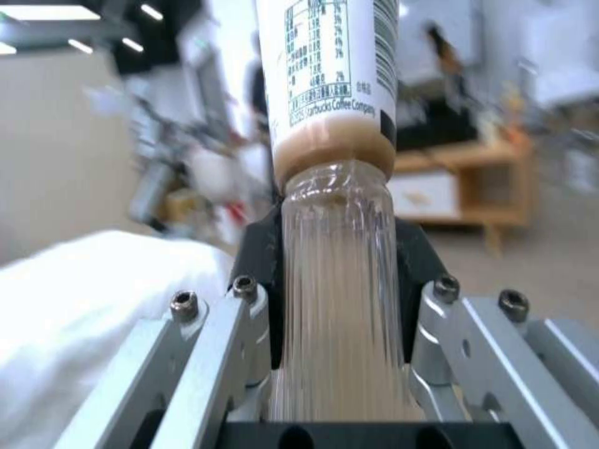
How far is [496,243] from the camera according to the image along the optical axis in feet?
5.186

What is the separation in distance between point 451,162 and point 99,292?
161.1cm

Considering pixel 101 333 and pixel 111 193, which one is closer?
pixel 101 333

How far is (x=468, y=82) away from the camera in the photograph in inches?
161.22

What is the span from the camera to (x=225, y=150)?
3.090 m

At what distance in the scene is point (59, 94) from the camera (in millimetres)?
3662

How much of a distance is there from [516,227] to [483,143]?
42.0 cm

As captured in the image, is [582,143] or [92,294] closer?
[92,294]

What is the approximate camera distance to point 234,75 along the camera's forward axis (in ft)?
14.453

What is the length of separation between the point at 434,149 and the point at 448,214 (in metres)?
0.370

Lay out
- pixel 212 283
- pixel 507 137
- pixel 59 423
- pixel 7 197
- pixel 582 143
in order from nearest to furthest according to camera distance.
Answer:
pixel 59 423, pixel 212 283, pixel 507 137, pixel 582 143, pixel 7 197

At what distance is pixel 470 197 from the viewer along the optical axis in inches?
65.92

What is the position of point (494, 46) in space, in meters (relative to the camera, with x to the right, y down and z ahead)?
(2.491, -1.734, 3.889)

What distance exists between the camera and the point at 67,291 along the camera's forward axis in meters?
0.675

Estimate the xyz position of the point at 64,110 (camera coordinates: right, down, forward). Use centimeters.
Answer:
(-289.7, -106.2, 370.4)

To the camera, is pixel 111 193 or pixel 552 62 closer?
pixel 552 62

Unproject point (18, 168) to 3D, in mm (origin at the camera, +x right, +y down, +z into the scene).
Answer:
(-3170, -488, 3397)

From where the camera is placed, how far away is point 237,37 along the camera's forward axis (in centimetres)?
427.5

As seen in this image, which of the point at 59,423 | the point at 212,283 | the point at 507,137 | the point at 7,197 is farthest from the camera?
the point at 7,197

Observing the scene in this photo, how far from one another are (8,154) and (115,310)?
157.45 inches

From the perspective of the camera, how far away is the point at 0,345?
21.05 inches

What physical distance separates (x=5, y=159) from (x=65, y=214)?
681 millimetres

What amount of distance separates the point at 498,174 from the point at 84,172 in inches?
170.85
